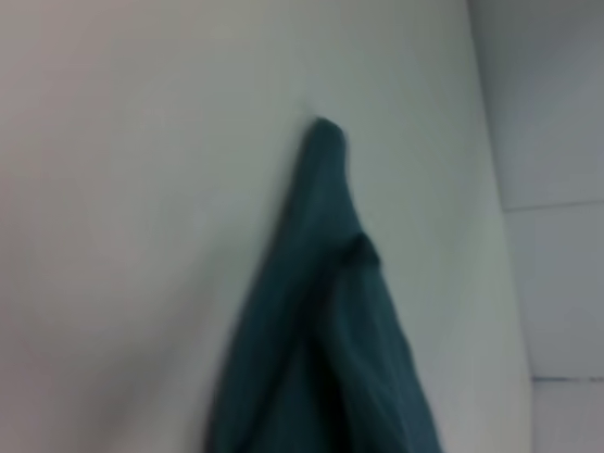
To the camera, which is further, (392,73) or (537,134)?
(537,134)

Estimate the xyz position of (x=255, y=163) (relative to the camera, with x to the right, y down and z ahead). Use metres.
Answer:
(-0.018, -0.025, 0.259)

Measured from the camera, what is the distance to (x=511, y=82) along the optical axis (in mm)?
878

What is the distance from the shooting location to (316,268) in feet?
0.941

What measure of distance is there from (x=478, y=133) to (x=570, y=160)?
0.168 m

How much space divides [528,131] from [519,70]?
9.0 centimetres

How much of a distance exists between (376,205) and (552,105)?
0.575m

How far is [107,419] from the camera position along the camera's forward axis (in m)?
0.168

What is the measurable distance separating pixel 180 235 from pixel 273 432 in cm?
7.9

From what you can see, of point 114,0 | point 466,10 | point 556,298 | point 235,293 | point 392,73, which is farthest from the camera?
point 556,298

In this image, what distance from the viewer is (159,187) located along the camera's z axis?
0.198m

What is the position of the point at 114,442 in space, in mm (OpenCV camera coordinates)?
(-48, 55, 169)

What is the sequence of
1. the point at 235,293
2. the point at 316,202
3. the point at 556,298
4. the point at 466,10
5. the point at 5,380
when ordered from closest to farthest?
the point at 5,380
the point at 235,293
the point at 316,202
the point at 466,10
the point at 556,298

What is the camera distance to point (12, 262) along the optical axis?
0.146m

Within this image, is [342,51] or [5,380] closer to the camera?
[5,380]

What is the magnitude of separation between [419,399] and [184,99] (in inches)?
11.40

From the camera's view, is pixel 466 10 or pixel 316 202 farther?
pixel 466 10

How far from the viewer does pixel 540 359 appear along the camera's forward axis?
1.142 meters

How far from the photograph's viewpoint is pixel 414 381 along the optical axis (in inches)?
16.59

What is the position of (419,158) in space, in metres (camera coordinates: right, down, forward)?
(0.094, -0.055, 0.527)

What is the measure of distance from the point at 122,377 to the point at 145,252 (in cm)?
3.5

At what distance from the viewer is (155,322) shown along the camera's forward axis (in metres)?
0.190

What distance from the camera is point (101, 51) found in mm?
181
